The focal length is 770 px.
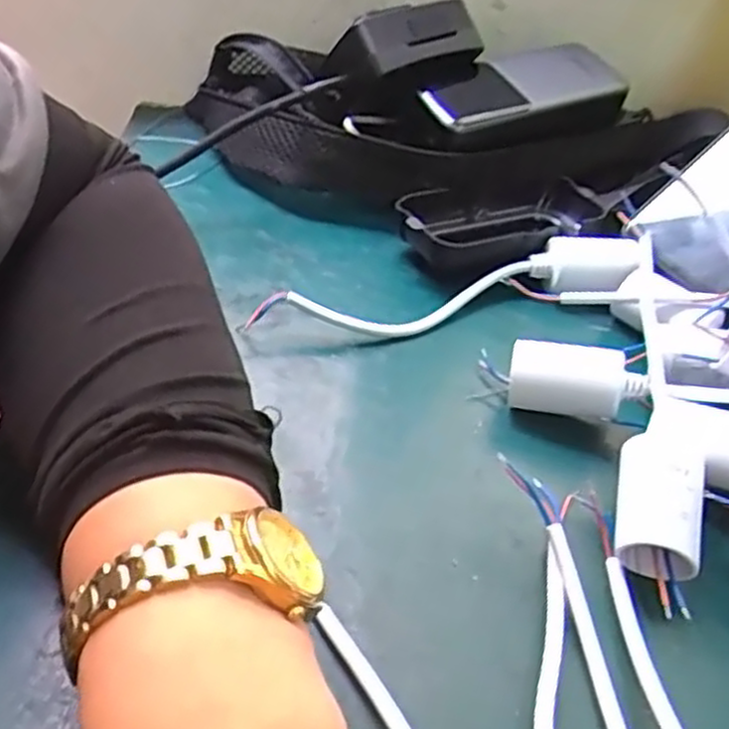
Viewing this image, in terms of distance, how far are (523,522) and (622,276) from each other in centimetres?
14.4

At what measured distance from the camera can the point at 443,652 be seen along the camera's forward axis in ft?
0.760

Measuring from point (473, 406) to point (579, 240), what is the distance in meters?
0.116

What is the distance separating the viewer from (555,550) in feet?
0.823

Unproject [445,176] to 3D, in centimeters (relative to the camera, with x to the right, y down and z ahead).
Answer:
(4.1, -9.6, 39.4)

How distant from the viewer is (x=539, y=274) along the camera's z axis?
0.371 m

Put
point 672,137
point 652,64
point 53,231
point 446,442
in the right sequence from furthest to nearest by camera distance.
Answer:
1. point 652,64
2. point 672,137
3. point 446,442
4. point 53,231

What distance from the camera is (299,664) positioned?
0.172 meters

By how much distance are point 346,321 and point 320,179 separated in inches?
4.39

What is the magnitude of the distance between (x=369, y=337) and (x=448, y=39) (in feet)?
0.583

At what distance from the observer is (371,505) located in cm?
27.3

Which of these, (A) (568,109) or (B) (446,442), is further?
(A) (568,109)

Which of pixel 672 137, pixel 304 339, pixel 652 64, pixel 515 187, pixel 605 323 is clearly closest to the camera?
pixel 304 339

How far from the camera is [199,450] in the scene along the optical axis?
201mm

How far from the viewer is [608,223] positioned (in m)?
0.393

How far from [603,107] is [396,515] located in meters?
0.281

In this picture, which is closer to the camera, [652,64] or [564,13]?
[564,13]

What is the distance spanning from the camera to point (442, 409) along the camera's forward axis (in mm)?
313

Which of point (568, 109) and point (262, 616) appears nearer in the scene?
point (262, 616)

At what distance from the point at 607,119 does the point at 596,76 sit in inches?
0.98

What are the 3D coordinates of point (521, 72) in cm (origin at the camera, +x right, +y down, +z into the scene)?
(8.9, -16.4, 43.4)

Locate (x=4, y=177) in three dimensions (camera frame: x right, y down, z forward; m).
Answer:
(-0.106, -0.055, 0.226)

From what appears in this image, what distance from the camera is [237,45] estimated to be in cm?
45.4
